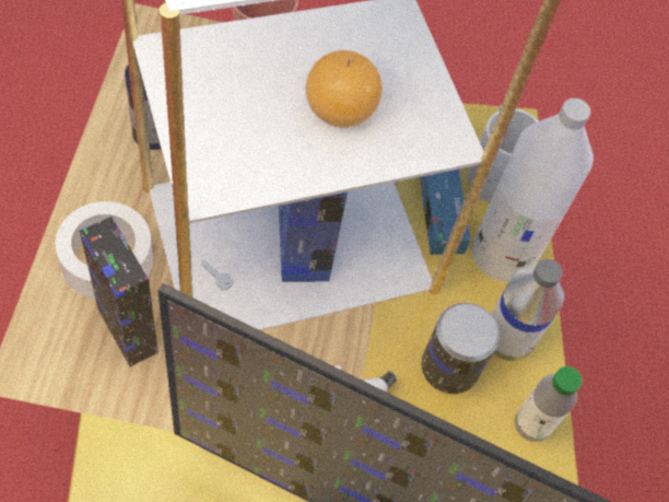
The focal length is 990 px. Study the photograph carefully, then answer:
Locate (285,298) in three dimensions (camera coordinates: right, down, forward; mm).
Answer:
(-61, 59, 1248)

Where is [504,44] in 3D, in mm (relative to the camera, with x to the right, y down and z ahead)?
(399, -485, 2327)

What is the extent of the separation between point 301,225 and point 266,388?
33.2 centimetres

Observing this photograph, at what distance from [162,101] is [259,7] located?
444 millimetres

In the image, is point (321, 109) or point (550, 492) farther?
point (321, 109)

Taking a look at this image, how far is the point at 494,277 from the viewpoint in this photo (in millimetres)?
1295

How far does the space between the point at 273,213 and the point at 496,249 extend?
0.294m

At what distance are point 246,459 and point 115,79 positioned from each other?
62.3 centimetres

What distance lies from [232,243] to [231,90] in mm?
289

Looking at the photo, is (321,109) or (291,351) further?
(321,109)

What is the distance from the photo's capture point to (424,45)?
1.096 m

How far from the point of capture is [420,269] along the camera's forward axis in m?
1.288

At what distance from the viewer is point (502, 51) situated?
2315mm

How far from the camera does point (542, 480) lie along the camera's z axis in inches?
29.05

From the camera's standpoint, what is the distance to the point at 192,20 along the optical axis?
1.463 metres

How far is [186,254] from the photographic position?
99.6cm

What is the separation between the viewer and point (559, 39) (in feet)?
7.717

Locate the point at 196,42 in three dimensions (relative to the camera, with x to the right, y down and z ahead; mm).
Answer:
(-147, -222, 1064)

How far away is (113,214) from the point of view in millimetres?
1233

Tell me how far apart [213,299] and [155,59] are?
32.4 centimetres
